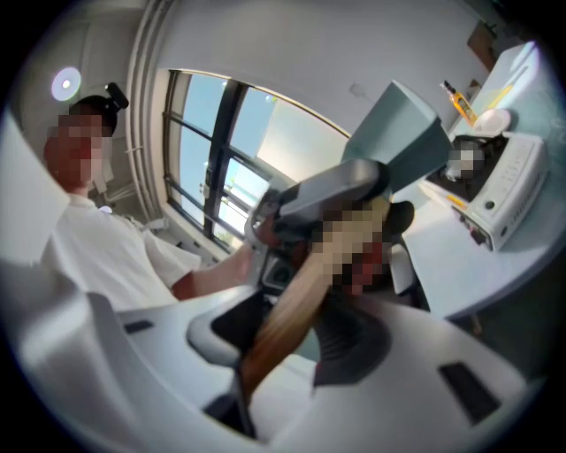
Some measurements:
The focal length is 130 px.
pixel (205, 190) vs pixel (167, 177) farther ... Pixel (167, 177).
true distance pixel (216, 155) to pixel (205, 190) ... 2.4 feet.
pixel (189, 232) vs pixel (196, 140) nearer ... Pixel (196, 140).
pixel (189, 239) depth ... 10.2 feet.
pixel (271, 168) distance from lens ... 5.5 feet.
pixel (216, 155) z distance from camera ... 5.7 feet.
